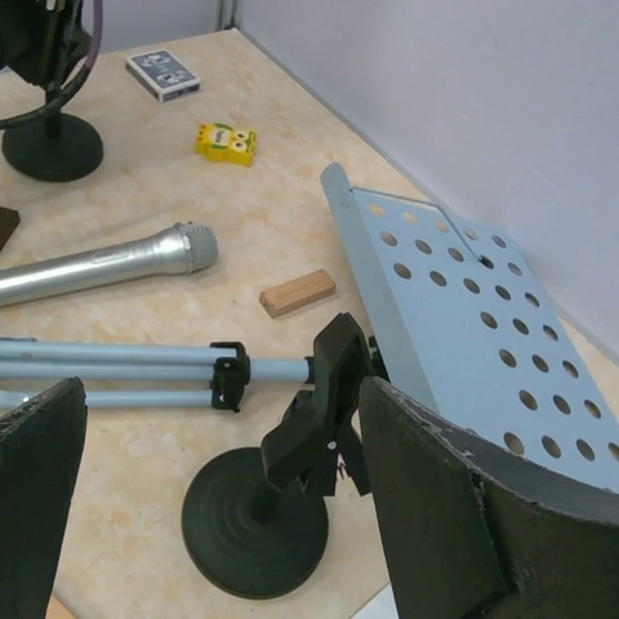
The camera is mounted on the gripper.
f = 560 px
the silver microphone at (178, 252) approach-axis distance ahead of gripper ... 300 millimeters
the silver microphone lateral position vs fingertips ... 50 millimeters to the left
